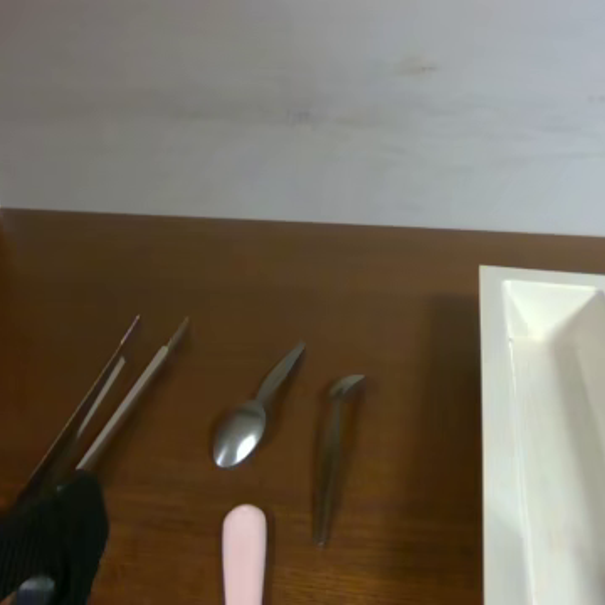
**What's the range from the camera to the spoon located at (241, 429), in centimetres? A rough figure will do.**
34

**For alignment with the spoon located at (241, 429), would you move the gripper left or right?**
left

